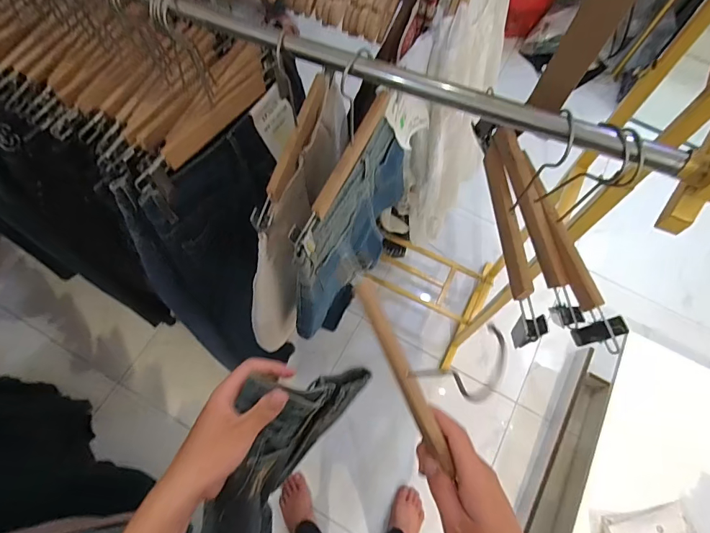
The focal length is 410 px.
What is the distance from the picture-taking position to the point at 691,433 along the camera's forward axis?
102.2 centimetres

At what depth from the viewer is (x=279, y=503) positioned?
1.211 metres

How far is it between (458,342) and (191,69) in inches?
43.77

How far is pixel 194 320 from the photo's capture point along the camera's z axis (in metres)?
0.824

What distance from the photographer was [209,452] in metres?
0.371

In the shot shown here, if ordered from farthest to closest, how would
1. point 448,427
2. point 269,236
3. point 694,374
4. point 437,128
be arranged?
point 694,374, point 437,128, point 269,236, point 448,427

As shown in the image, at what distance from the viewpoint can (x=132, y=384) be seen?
133.2 cm

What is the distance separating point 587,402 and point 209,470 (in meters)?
1.343

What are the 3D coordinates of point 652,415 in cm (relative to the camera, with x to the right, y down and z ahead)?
(75.4, 37.9, 104.0)

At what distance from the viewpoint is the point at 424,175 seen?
2.841 feet

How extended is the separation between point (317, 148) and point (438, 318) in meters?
0.939

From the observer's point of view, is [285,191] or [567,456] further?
[567,456]

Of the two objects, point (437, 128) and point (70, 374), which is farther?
point (70, 374)

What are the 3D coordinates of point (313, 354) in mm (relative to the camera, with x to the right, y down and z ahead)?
(-144, 306, 1422)

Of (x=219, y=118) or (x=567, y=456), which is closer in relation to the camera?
(x=219, y=118)

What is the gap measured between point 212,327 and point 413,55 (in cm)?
64.3

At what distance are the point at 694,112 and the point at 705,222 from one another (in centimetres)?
144.1

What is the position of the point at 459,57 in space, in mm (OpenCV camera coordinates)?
(180, -360, 708)

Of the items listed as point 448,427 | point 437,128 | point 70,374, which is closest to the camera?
point 448,427

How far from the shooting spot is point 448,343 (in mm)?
1428

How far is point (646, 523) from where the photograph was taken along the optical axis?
3.128ft

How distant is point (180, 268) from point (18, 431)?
75.8cm

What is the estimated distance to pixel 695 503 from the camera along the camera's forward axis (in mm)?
987
